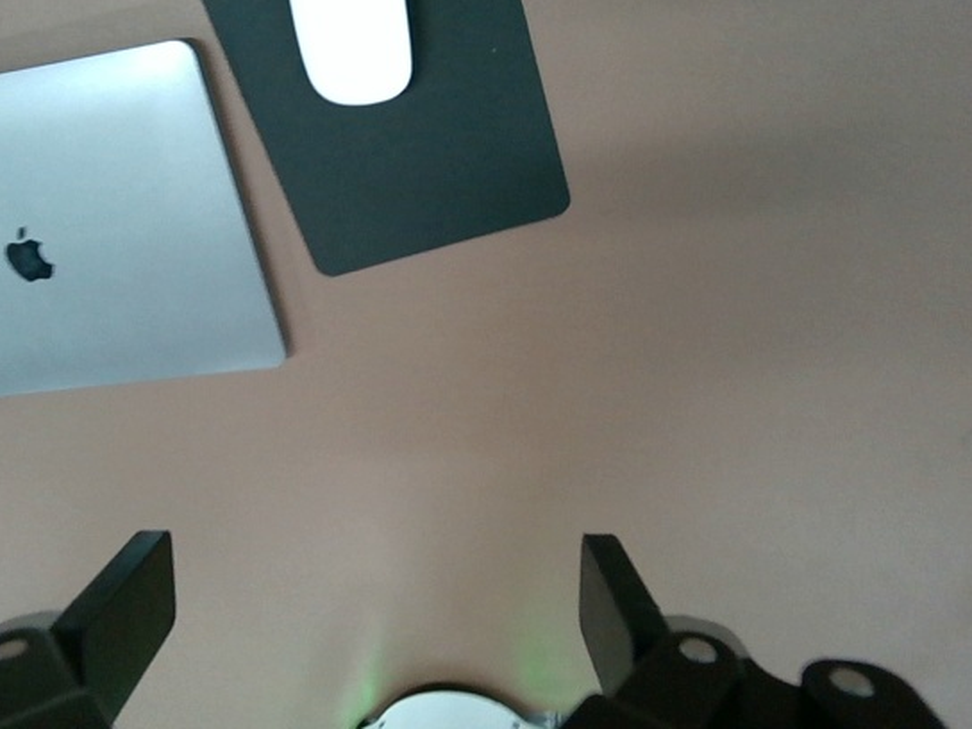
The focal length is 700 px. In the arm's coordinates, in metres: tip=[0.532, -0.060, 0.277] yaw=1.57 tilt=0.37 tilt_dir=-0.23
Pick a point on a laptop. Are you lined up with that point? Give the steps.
Laptop: pixel (47, 236)
Spot straight below the gripper: (441, 208)
Gap right in the picture: about -0.251 m
Gap up in the picture: about -0.018 m
Picture right, in the arm's axes = (cos(yaw), sin(yaw)) = (cos(1.57), sin(1.57)) = (0.001, 1.000)
Picture up, in the arm's axes = (-sin(yaw), cos(yaw)) = (-1.000, 0.001)
Move = gap right * picture right + gap up * picture up = -0.251 * (0.001, 1.000) + (-0.018) * (-1.000, 0.001) = (0.018, -0.251) m
Goal = tip + move = (0.532, -0.060) + (0.018, -0.251) = (0.550, -0.311) m
Distance to move = sqrt(0.018^2 + (-0.251)^2) = 0.252 m
Lined up (within 0.02 m)? 0.252 >= 0.02, so no
